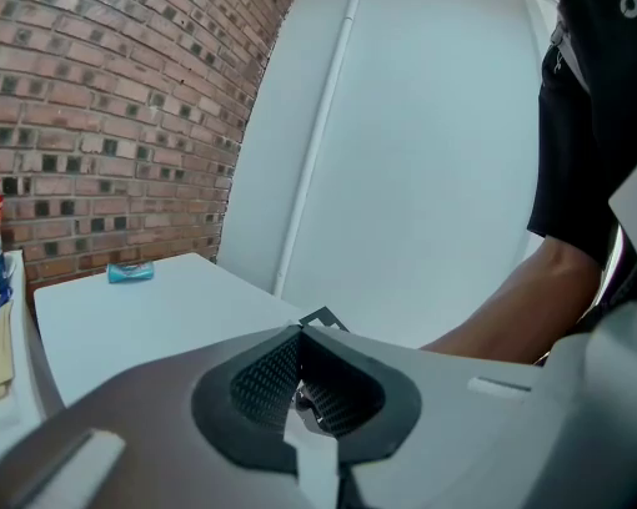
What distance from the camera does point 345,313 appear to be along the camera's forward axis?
816 millimetres

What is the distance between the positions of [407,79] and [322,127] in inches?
16.16

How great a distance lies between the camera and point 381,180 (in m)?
0.66

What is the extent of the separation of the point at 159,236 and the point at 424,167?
1049 millimetres

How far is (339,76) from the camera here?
603 millimetres

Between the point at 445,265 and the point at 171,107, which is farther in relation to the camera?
the point at 445,265

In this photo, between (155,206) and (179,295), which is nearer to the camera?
(179,295)

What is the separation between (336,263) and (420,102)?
729mm

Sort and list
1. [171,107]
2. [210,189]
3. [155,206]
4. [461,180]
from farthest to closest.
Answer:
[210,189], [461,180], [155,206], [171,107]

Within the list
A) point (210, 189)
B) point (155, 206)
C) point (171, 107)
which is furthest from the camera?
point (210, 189)

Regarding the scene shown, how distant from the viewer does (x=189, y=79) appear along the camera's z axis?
408 mm

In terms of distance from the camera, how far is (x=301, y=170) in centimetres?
74.3

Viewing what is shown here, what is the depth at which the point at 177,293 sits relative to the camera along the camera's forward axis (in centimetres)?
46.2

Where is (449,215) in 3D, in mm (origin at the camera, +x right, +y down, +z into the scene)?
(482, -135, 618)

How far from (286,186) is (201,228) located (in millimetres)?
457

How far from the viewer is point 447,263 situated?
65.4cm

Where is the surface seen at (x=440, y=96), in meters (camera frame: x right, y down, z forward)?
(0.488, -0.591, 0.519)

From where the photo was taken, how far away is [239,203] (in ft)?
2.84

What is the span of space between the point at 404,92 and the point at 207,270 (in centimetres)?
102.9

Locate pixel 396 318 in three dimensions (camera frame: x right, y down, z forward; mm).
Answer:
(325, 270, 754)

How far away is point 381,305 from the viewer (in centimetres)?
76.2

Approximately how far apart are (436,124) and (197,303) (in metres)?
1.01

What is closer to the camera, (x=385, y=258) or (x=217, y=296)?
(x=217, y=296)
